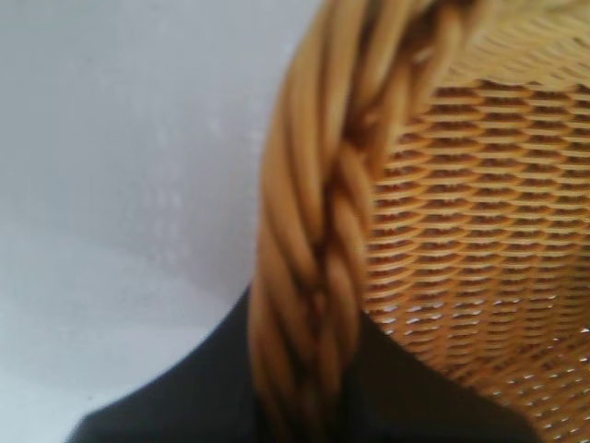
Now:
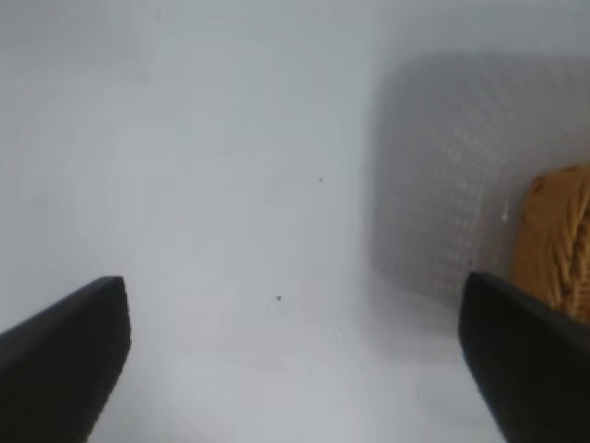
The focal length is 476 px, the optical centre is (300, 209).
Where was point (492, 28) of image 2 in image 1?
out of view
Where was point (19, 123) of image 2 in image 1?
out of view
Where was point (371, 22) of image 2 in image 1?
out of view
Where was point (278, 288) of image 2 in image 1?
out of view
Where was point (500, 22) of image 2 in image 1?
out of view
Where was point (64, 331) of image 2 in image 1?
on the gripper
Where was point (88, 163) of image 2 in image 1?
out of view
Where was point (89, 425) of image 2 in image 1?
on the gripper
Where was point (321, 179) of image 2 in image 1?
out of view
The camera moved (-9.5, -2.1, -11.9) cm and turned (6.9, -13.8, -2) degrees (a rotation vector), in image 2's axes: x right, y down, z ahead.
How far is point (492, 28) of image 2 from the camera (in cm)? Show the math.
Same point in image 1: out of view, so can't triangulate
Estimated depth ~ 26.4 cm
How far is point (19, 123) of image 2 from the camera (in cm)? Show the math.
Same point in image 1: out of view, so can't triangulate
Estimated depth ~ 26.0 cm
